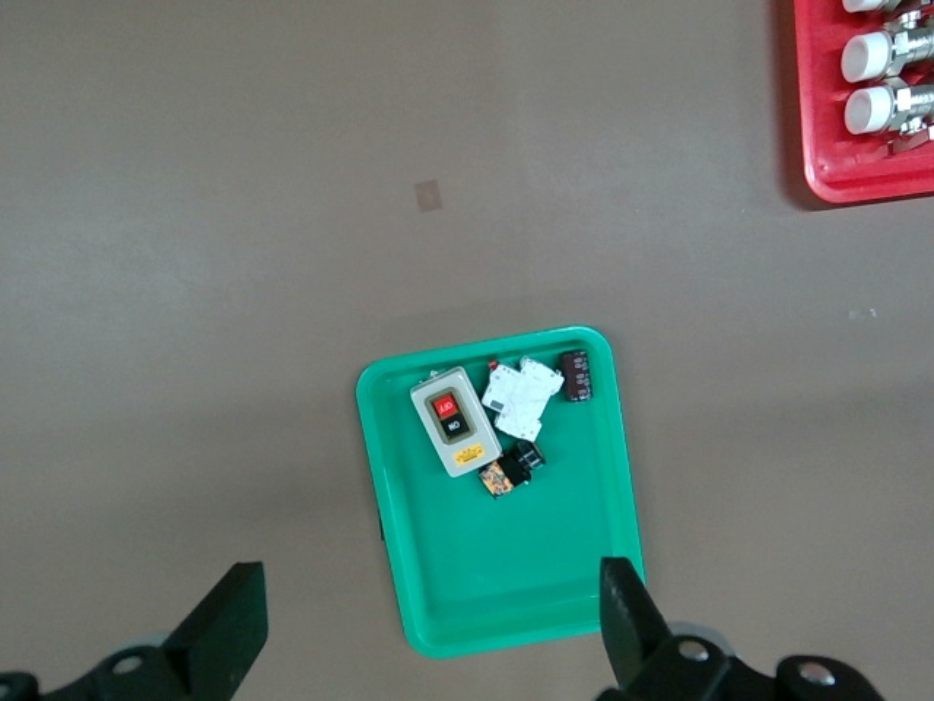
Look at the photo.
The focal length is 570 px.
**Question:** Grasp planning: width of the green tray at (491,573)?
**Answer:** It measures about 26.4 centimetres.

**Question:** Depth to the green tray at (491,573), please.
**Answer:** I'd estimate 62.8 centimetres.

